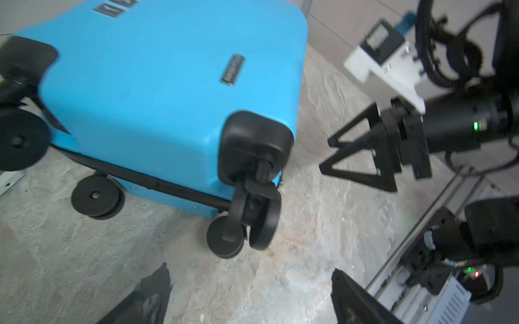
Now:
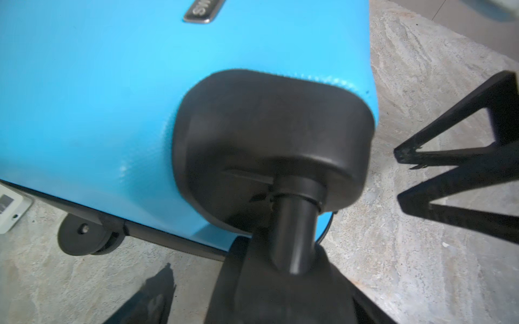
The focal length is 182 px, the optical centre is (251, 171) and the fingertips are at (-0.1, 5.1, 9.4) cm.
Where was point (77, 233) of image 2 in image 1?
[89, 198]
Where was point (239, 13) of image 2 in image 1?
[248, 84]
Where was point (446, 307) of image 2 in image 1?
[339, 253]
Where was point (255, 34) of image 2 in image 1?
[255, 97]
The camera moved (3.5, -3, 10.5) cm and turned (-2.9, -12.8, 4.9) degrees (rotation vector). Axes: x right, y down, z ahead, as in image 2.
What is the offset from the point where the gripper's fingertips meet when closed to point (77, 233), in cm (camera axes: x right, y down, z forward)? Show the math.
Same point in image 1: (89, 198)
Lens distortion: small
Without the rotation = (89, 198) rotated by (2.9, 12.8, -4.9) degrees = (153, 195)
Shift in x = 153 − 77 = 76 px
Pixels from centre = 153 − 251 = -98 px
Depth = (focal length × move right − pixels from centre × move ahead) / shift = (182 × 3.5 − (-98) × 10.5) / 76 = (637 − (-1029)) / 76 = 1666 / 76 = 21.9 cm
Right of the camera ≈ -20.9 cm
Down from the camera ≈ 6.9 cm
Offset = (right, down, depth) − fingertips = (-20.9, 6.9, 21.9) − (-0.1, 5.1, 9.4) = (-20.8, 1.8, 12.5) cm
Between the fingers? no
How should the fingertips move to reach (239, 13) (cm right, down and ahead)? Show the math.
Same point in image 1: (248, 84)
Lens distortion: small
Without the rotation = (248, 84) rotated by (2.9, 12.8, -4.9) degrees = (281, 70)
Shift in y = 70 − 13 = 57 px
Pixels from centre = 70 − 171 = -101 px
Depth = (focal length × move down − pixels from centre × move ahead) / shift = (182 × (-3) − (-101) × 10.5) / 57 = (-546 − (-1060.5)) / 57 = 514.5 / 57 = 9.0 cm
Right of the camera ≈ -0.6 cm
Down from the camera ≈ -7.4 cm
Offset = (right, down, depth) − fingertips = (-0.6, -7.4, 9.0) − (-0.1, 5.1, 9.4) = (-0.5, -12.5, -0.4) cm
Between the fingers? no
